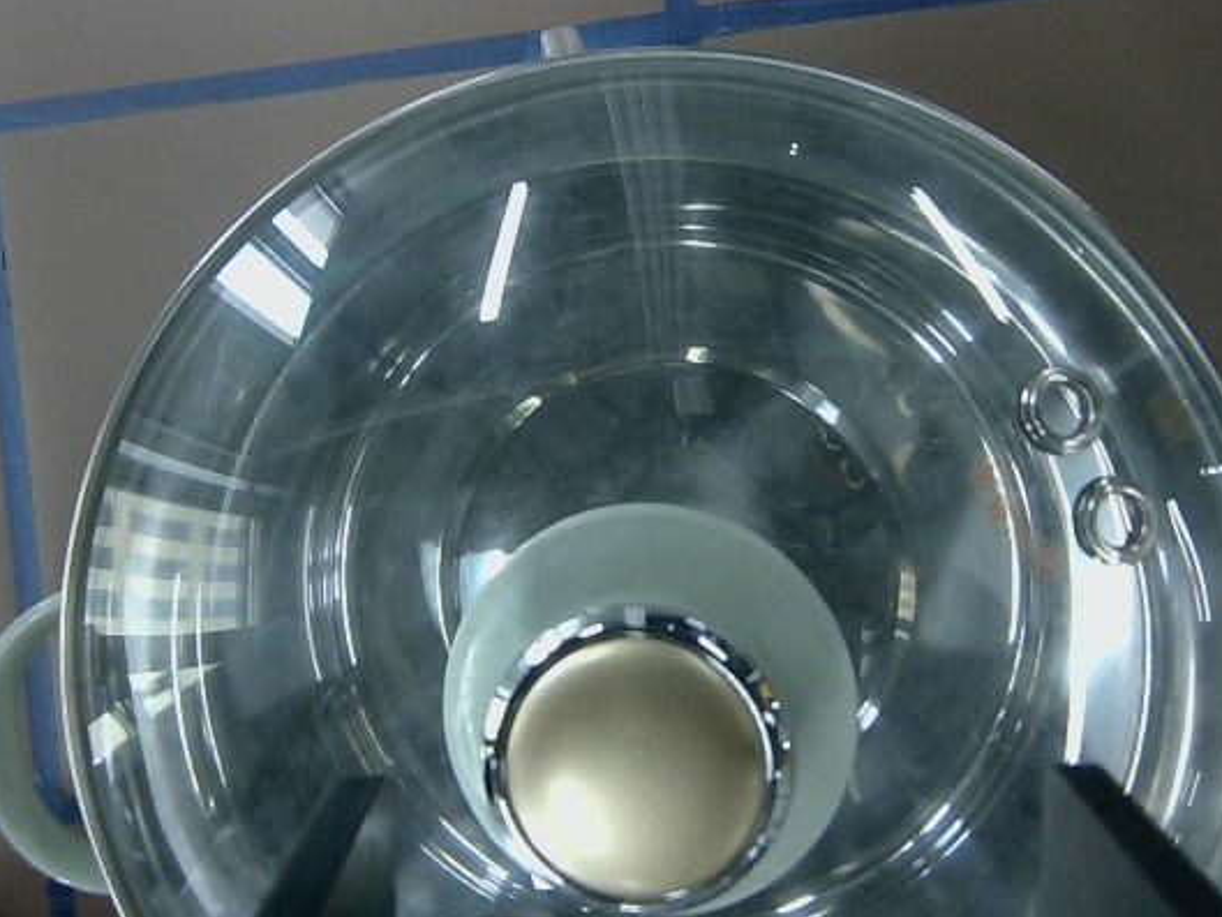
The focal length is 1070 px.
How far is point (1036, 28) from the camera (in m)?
0.327
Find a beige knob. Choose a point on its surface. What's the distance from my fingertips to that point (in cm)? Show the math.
Where the fingertips would meet: at (710, 793), depth ~ 16.0 cm
Beige knob: at (636, 747), depth ~ 15.0 cm
Forward = object depth - fingertip depth = 15.0 - 16.0 = -1.0 cm
Right of the fingertips ~ -1.1 cm
Down from the fingertips ~ -1.0 cm
Total distance = sqrt(forward**2 + right**2 + down**2) = sqrt((-1.0)**2 + (-1.1)**2 + (-1.0)**2) = 1.8 cm
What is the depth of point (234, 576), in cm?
23.2
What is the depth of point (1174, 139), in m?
0.324
